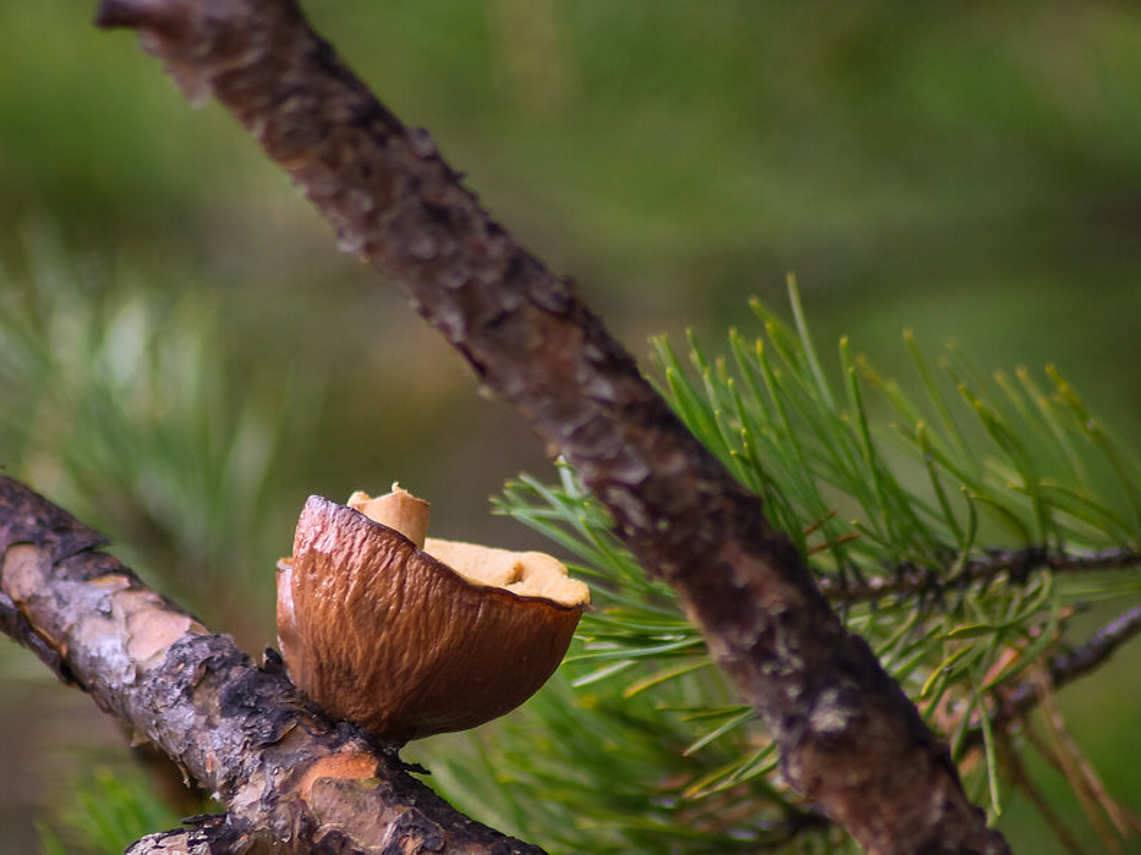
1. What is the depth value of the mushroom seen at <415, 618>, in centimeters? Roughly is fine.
33
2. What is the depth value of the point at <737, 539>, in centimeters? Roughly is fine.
28
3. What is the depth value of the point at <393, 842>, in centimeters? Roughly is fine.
32
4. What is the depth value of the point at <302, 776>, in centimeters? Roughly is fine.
33
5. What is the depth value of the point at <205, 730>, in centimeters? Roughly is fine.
34
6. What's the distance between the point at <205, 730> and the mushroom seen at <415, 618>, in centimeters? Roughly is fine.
4
